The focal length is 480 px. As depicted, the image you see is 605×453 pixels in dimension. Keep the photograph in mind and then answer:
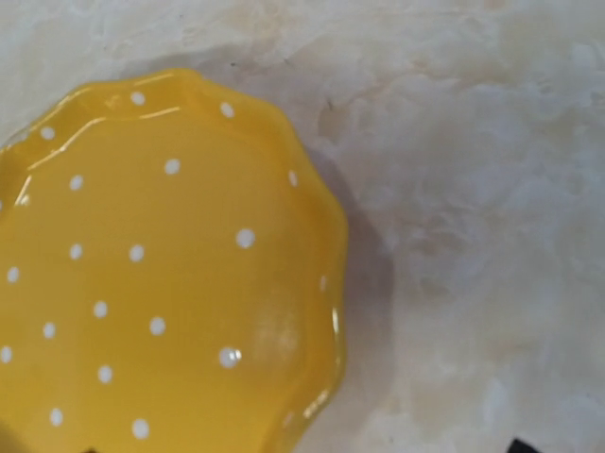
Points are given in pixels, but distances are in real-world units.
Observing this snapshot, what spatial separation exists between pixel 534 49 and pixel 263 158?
0.498ft

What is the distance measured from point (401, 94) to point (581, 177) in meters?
0.095

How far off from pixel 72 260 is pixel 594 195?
0.238m

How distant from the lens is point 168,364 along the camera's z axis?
6.97 inches

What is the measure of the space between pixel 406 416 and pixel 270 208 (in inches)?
4.09

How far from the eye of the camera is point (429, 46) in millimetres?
230

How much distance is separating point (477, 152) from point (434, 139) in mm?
21

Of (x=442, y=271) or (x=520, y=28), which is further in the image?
(x=520, y=28)

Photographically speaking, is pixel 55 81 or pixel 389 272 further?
pixel 55 81

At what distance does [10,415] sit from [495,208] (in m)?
0.236

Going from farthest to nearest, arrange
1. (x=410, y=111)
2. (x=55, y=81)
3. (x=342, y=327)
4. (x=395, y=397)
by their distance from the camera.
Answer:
1. (x=55, y=81)
2. (x=410, y=111)
3. (x=395, y=397)
4. (x=342, y=327)

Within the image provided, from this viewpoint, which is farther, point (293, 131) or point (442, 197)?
point (442, 197)

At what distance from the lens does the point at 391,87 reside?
22.7cm

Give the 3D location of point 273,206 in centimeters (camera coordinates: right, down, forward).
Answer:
(-0.9, -0.8, 18.5)

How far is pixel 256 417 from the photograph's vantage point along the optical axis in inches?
6.48

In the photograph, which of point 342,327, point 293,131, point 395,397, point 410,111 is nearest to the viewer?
point 342,327

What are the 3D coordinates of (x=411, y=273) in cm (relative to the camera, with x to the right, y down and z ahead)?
(4.9, 2.0, 20.6)

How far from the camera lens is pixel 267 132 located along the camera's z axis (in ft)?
0.606

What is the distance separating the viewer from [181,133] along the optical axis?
20.4 cm

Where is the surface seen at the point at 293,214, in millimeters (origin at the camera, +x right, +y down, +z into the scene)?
(-2, -5, 181)

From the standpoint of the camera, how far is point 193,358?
6.91 inches

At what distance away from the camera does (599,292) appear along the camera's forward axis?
193mm

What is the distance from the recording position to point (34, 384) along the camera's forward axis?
0.188 metres
